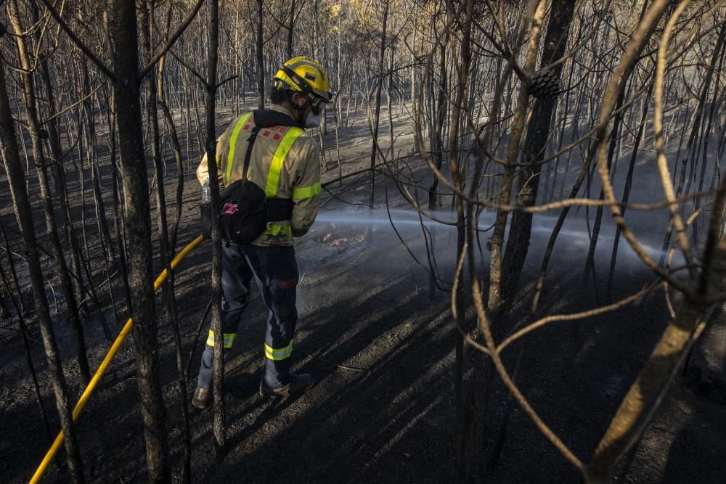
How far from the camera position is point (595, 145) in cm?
198

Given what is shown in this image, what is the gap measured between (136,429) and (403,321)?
2.26m

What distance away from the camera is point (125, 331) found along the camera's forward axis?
249 cm

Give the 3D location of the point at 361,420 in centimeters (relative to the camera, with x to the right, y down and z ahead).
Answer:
(-1, 114, 295)

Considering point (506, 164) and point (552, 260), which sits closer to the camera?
point (506, 164)

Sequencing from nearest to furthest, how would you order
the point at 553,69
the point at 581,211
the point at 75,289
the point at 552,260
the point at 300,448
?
the point at 553,69
the point at 300,448
the point at 75,289
the point at 552,260
the point at 581,211

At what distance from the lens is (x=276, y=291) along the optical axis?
2.99 metres

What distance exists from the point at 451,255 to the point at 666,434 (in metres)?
3.28

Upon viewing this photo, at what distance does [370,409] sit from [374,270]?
2409 mm

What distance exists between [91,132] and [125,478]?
2.69m

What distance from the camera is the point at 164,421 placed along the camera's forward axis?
70.0 inches

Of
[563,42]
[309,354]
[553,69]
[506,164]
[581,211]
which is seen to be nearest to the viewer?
[506,164]

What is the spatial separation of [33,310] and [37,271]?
2898 millimetres

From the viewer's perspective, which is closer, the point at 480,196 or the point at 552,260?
the point at 552,260

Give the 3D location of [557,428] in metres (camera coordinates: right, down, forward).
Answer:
(1.21, 1.16, 2.87)

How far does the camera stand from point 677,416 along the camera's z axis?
2963 mm

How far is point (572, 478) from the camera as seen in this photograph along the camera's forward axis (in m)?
2.50

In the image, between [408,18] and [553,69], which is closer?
[553,69]

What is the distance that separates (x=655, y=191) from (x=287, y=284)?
32.8ft

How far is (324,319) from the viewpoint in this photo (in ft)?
13.9

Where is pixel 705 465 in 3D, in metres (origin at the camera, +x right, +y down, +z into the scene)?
(1.93, 1.26, 2.60)

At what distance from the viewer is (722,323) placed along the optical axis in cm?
399

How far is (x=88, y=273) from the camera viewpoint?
3473 mm
